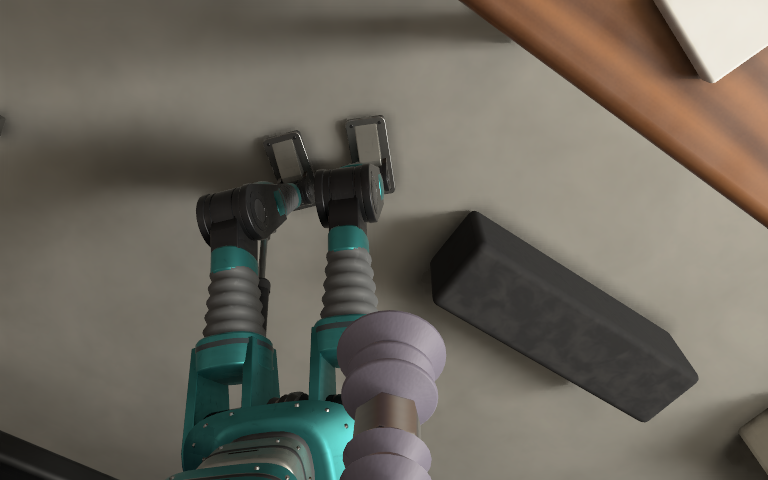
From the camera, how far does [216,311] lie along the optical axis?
789mm

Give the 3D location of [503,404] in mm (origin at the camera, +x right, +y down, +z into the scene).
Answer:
(372, 513, 1666)

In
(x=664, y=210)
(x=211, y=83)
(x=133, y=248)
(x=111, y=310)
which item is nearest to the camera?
(x=211, y=83)

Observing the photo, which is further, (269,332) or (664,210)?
(269,332)

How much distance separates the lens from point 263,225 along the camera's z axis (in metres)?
0.91

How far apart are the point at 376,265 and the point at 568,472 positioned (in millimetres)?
1020

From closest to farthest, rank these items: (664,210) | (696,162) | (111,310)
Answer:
(696,162)
(664,210)
(111,310)

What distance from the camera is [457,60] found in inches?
46.90

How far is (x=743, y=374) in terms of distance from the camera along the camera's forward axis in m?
1.57

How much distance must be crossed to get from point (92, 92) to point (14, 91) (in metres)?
0.19

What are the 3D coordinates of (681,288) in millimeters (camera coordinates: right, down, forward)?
(804, 131, 1444)

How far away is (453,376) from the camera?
1621 millimetres

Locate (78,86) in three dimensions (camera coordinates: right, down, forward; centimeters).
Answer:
(-71.6, -36.0, 125.2)

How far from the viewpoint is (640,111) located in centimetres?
38.0

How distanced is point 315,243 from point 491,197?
474mm

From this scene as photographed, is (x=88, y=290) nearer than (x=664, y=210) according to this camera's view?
No

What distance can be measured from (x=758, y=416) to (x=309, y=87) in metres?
1.64

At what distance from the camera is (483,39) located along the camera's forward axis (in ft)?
3.83

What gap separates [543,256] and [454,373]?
1.575 ft

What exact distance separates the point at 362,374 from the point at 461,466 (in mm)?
1871

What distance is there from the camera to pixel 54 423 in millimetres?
1786

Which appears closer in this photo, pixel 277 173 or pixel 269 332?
pixel 277 173

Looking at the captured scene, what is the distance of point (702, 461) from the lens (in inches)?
68.82
